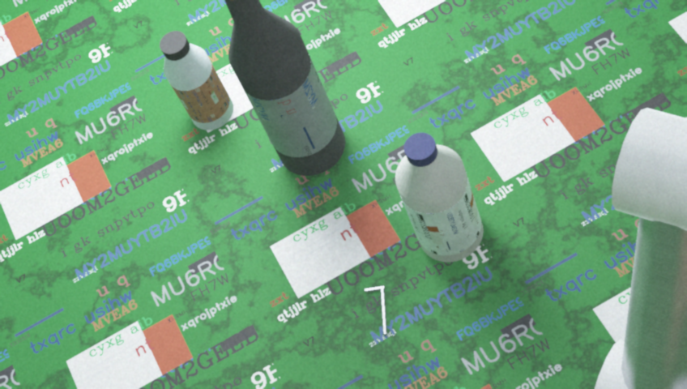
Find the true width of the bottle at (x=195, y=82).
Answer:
0.05 m.
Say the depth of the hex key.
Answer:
1.41 m.
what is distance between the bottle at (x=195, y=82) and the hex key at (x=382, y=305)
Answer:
0.32 m.
